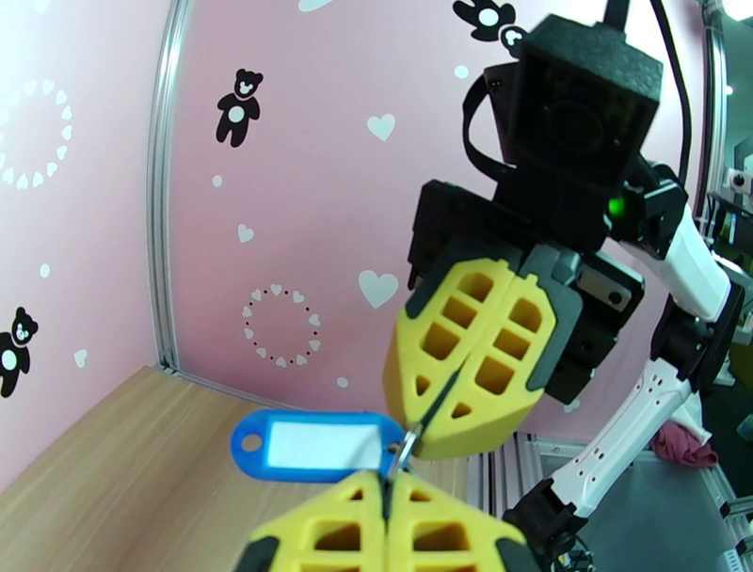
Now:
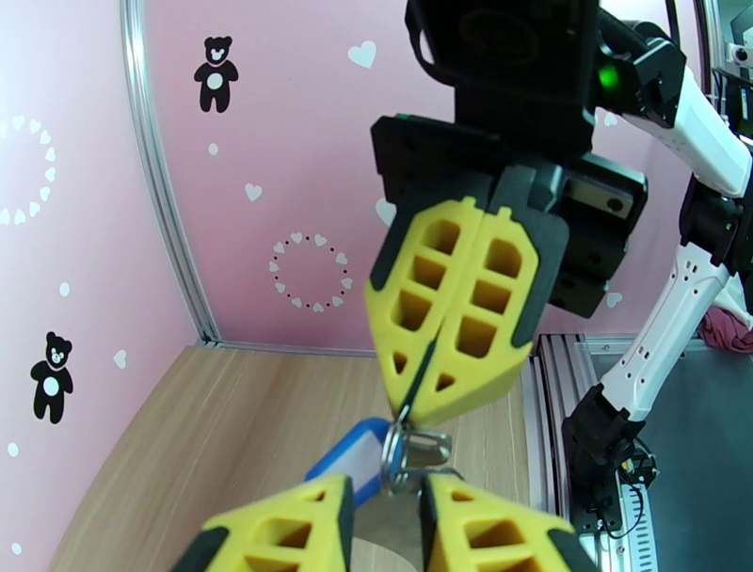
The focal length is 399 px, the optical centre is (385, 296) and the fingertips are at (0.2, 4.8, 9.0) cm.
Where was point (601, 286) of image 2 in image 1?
[588, 372]
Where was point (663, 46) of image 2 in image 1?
[671, 188]
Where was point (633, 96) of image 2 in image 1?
[635, 226]
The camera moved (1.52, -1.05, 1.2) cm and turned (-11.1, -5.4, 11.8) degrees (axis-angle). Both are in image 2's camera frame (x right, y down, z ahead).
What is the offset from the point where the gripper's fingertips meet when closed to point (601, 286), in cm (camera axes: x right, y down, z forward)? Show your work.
Match in image 1: (588, 372)
Lens distortion: too large to triangulate
Depth by eye ≈ 14.2 cm
Right of the camera ≈ 8.7 cm
Down from the camera ≈ -0.4 cm
From the fingertips = (right, down, depth) - fingertips = (8.7, -0.4, 14.2) - (0.2, 4.8, 9.0) = (8.5, -5.2, 5.2) cm
If I closed now, would that point be between the fingertips? no
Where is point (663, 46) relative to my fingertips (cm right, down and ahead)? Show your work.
Match in image 1: (671, 188)
Lens distortion: too large to triangulate
Depth by eye ≈ 14.3 cm
Right of the camera ≈ 16.1 cm
Down from the camera ≈ -14.5 cm
From the fingertips = (right, down, depth) - fingertips = (16.1, -14.5, 14.3) - (0.2, 4.8, 9.0) = (15.9, -19.3, 5.3) cm
If I closed now, would that point be between the fingertips? no
